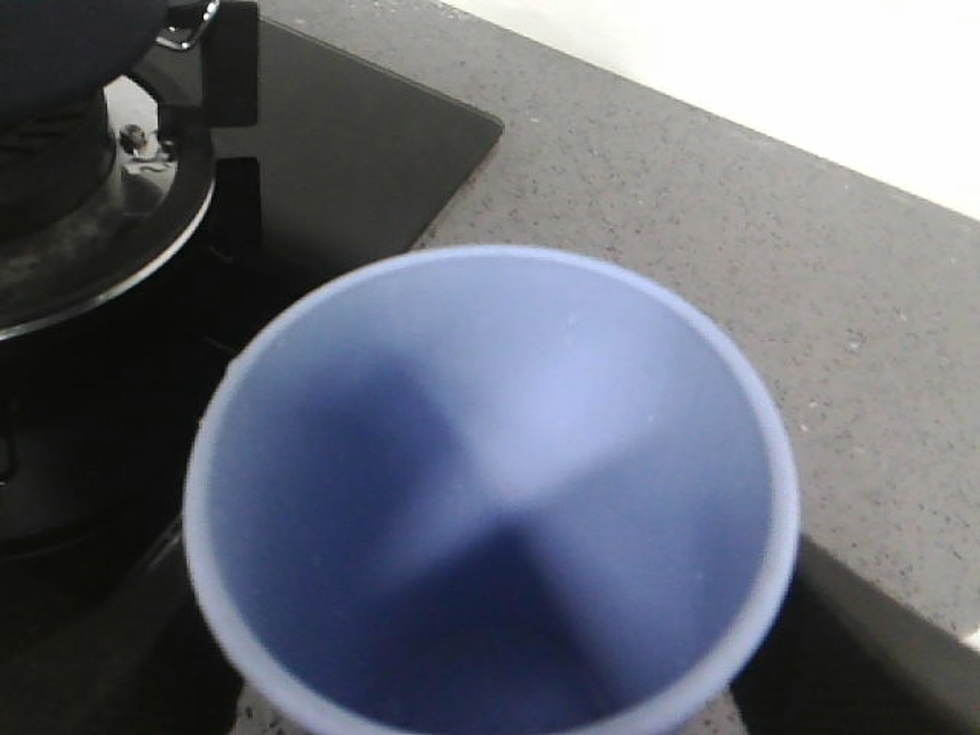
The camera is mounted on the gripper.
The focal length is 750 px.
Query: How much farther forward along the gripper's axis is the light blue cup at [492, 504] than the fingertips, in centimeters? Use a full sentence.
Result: Projected onto the approach axis, the distance from the fingertips to the light blue cup at [492, 504] comes to 2.9 cm.
